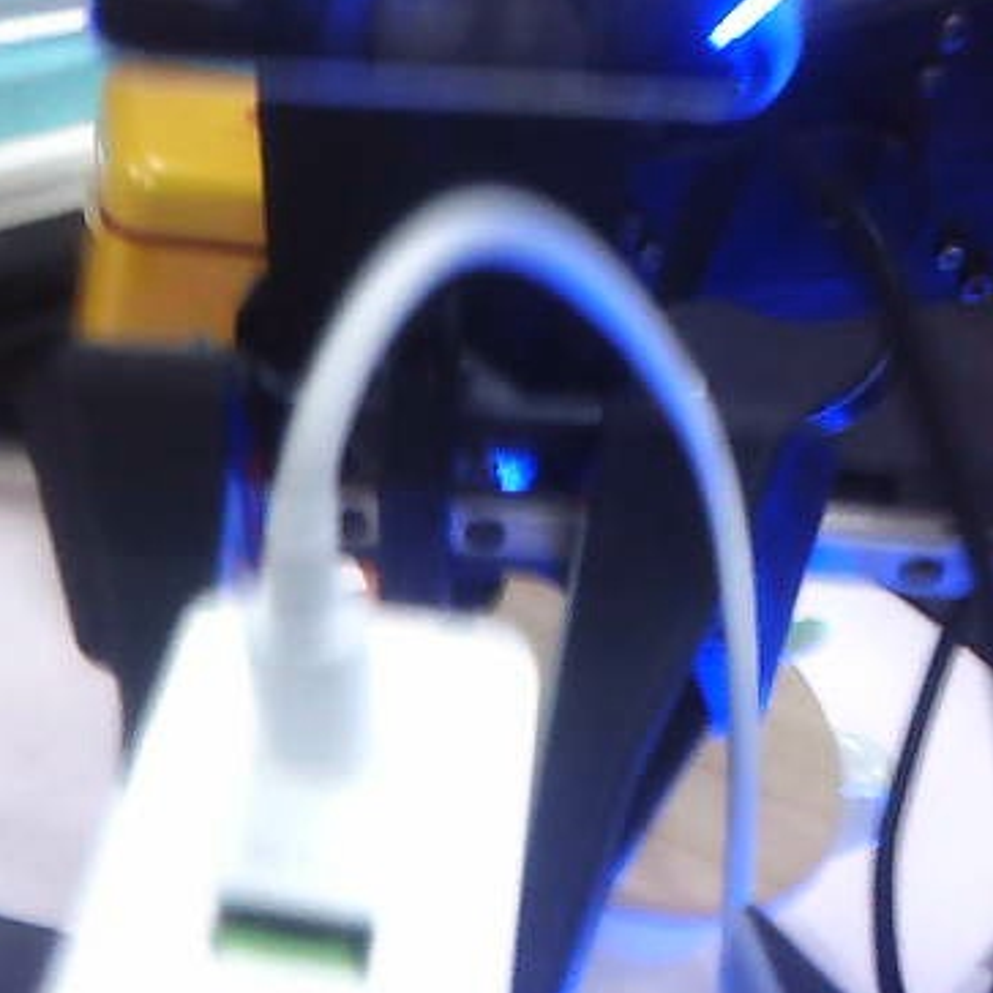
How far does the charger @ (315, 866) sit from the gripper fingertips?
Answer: Approximately 7 mm
